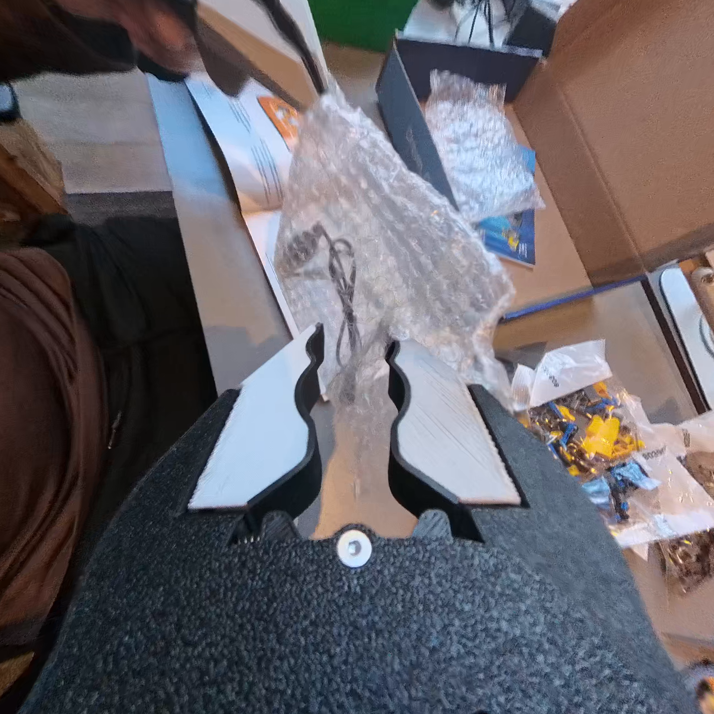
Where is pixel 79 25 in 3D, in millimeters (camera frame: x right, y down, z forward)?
(-171, -205, 185)

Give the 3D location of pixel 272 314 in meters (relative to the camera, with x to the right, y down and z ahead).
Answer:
(-0.078, -0.040, 0.277)

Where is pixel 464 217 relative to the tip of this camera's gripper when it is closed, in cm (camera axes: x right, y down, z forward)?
(12.4, -14.7, 19.2)

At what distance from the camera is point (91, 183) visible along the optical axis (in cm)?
89.4

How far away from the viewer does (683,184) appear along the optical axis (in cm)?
32.7

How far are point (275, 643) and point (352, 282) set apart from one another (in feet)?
0.40

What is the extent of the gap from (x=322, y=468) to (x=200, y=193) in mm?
277

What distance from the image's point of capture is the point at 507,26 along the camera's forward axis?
47.7 cm

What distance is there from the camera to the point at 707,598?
1.143 feet

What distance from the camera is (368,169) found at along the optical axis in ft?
0.41

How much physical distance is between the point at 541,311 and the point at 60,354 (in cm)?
50.2

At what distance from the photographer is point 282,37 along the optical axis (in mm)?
135

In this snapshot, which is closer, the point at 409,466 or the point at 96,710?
the point at 96,710

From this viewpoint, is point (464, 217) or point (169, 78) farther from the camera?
point (464, 217)

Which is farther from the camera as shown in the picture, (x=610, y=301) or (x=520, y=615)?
(x=610, y=301)

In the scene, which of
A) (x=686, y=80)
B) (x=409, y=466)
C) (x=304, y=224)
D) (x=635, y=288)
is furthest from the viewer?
(x=635, y=288)

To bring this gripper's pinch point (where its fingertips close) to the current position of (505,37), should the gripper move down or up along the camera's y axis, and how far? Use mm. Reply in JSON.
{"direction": "up", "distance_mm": 463}

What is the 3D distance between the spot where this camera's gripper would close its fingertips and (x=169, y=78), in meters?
0.23

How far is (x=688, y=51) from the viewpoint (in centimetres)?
31.6

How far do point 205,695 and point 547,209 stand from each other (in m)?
0.52

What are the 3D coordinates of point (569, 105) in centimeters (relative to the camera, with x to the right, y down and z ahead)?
(27.4, -32.5, 38.6)

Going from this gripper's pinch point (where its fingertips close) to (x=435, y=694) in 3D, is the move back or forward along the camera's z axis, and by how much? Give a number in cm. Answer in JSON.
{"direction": "back", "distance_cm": 11.5}

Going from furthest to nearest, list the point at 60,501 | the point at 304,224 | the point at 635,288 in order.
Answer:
the point at 635,288 > the point at 60,501 > the point at 304,224

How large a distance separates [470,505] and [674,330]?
580 mm

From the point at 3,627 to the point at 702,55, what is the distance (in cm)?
84.4

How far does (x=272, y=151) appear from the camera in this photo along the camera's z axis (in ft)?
0.90

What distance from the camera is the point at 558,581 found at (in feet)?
0.17
